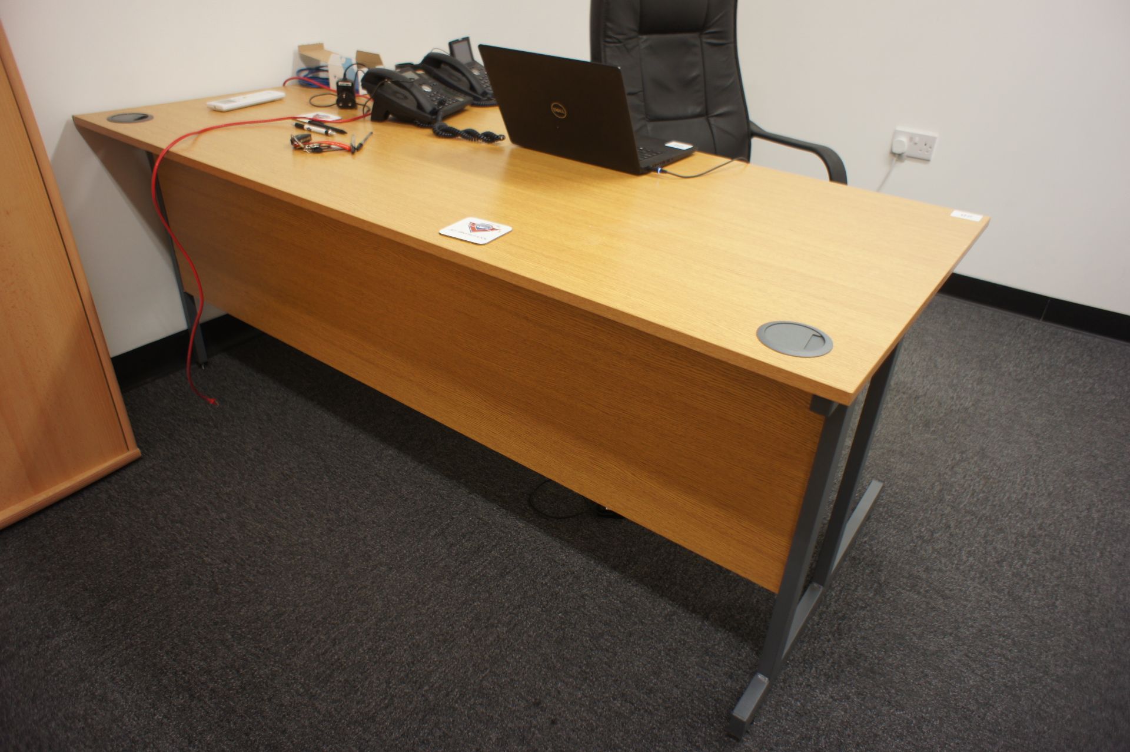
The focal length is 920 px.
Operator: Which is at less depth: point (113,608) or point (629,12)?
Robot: point (113,608)
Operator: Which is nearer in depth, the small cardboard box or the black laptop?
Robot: black laptop
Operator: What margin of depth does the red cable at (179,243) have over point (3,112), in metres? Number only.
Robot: 0.57
